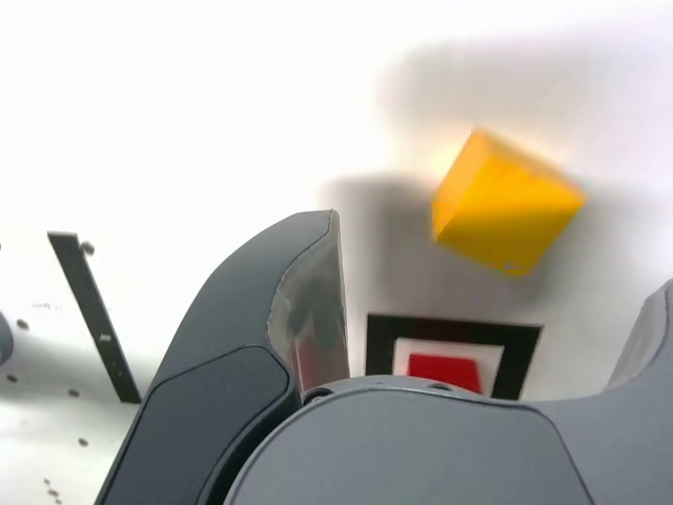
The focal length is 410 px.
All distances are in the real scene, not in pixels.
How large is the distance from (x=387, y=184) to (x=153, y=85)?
0.388ft

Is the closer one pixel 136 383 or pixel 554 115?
pixel 554 115

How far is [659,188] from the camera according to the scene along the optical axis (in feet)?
0.587

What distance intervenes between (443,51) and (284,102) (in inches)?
2.77

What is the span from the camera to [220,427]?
62 millimetres

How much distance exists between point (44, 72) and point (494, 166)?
207 millimetres

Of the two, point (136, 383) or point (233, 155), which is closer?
point (233, 155)

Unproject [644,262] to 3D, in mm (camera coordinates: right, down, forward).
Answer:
(151, 5, 198)

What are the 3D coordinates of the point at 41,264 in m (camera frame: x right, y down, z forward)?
(-0.183, 0.007, 0.255)

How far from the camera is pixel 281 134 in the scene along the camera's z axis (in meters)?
0.191

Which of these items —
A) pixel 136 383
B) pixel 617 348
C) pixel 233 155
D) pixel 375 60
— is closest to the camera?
pixel 375 60

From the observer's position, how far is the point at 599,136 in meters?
0.172

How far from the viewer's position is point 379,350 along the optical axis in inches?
9.88

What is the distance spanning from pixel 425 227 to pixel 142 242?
0.520ft

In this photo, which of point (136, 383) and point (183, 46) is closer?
point (183, 46)

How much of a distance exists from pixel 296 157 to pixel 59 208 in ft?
0.472

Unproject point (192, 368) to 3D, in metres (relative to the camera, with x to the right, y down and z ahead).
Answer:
(-0.025, 0.020, 0.073)

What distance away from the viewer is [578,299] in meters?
0.213

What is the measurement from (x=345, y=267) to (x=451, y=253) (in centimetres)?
5.6

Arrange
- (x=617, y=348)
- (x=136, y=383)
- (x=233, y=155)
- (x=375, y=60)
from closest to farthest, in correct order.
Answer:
(x=375, y=60) < (x=233, y=155) < (x=617, y=348) < (x=136, y=383)

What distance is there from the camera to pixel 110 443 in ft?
1.152

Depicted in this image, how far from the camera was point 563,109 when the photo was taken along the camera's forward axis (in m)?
0.169

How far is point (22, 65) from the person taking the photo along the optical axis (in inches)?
7.56
